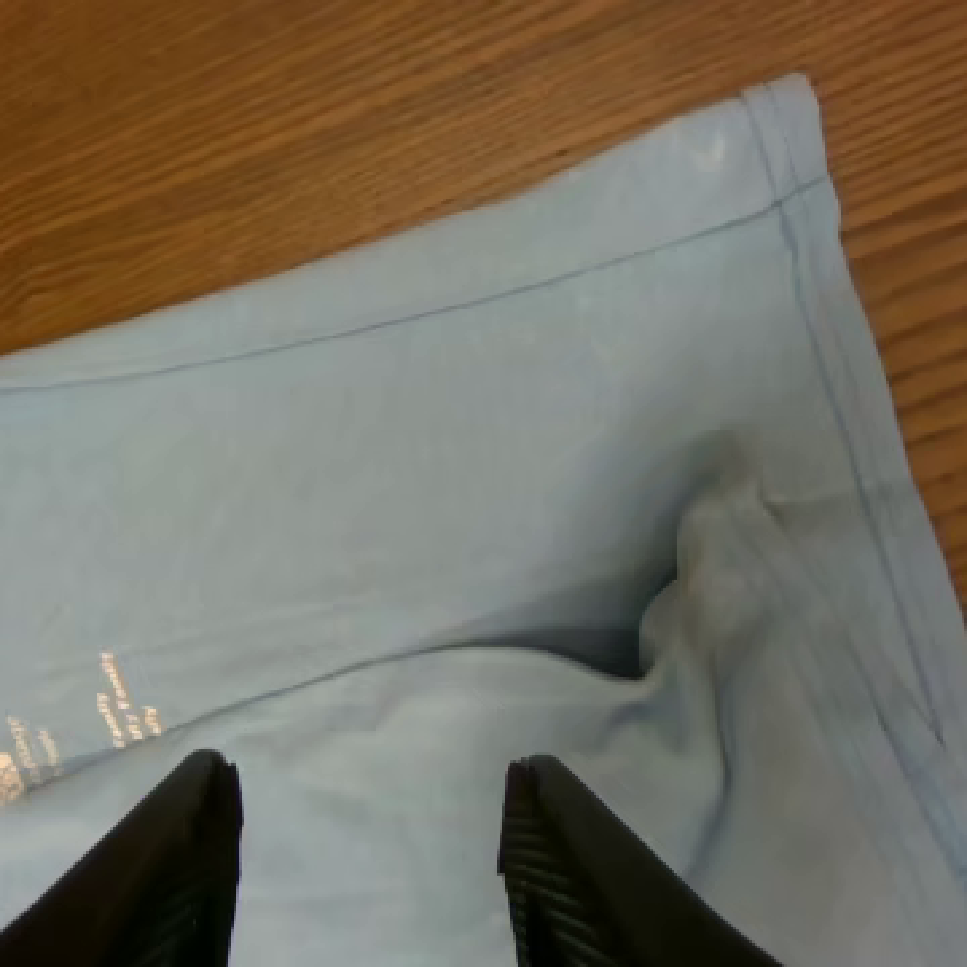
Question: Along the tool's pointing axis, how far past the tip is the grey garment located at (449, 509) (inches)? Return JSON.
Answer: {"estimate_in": 7.0}

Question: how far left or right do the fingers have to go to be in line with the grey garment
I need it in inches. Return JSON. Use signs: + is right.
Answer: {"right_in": 1.0}

